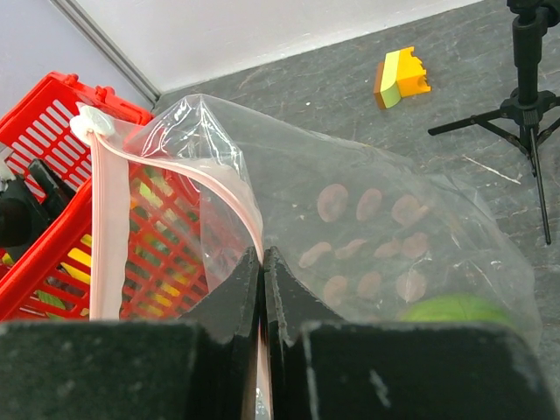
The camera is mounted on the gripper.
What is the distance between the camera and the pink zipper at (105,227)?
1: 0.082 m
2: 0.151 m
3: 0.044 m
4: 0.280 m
2
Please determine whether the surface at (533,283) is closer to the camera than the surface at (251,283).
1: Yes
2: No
2
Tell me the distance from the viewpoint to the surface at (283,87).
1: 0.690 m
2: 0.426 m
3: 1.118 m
1
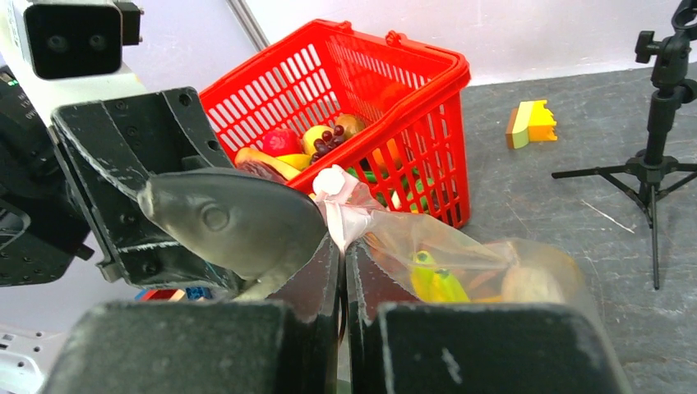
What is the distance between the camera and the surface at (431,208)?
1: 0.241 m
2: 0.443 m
2
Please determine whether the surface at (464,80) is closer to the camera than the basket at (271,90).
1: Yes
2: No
1
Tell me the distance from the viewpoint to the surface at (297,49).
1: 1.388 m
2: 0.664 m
2
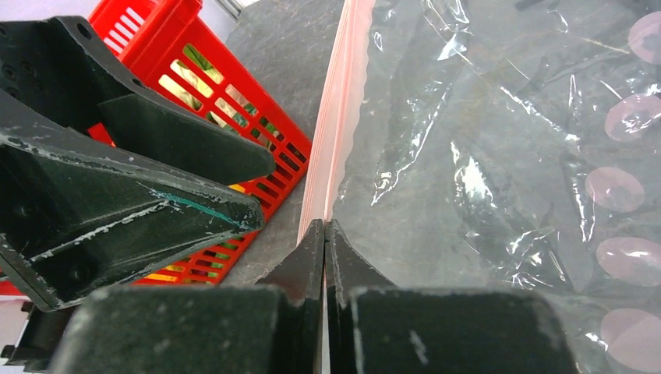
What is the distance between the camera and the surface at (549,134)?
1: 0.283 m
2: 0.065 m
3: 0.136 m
1
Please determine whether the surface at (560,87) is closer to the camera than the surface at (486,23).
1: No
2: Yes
2
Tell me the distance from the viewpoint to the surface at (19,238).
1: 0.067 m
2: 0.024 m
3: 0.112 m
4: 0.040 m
3
